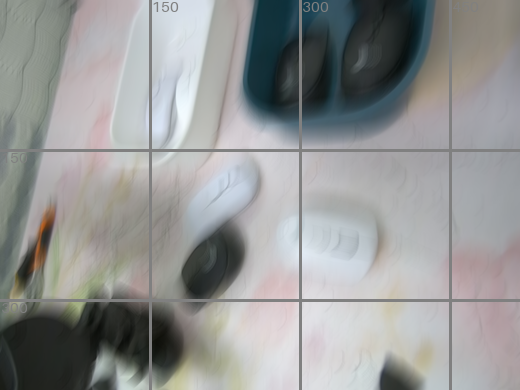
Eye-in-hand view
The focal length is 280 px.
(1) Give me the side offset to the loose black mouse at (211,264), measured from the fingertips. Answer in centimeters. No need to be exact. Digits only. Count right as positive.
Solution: -4
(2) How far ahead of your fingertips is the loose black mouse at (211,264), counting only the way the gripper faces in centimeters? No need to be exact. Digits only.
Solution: 20
